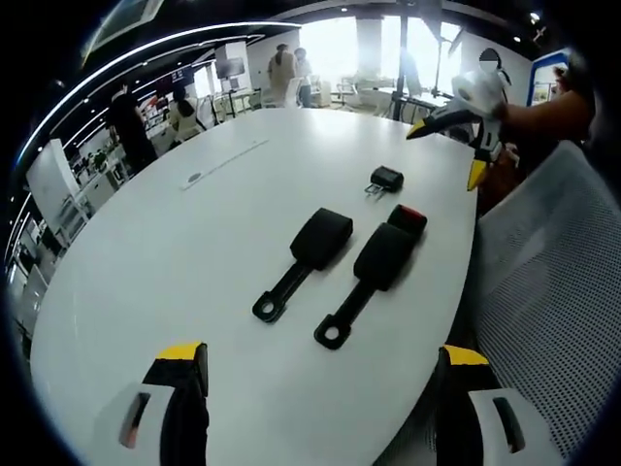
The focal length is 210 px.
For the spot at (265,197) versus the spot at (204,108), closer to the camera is the spot at (265,197).
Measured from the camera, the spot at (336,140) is 0.479 m away.
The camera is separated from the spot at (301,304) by 0.203 m.
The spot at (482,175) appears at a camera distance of 0.202 m.
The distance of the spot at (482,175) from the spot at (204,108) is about 2.020 m.
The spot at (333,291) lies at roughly 0.211 m from the camera.
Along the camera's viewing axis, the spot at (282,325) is 0.188 m out.
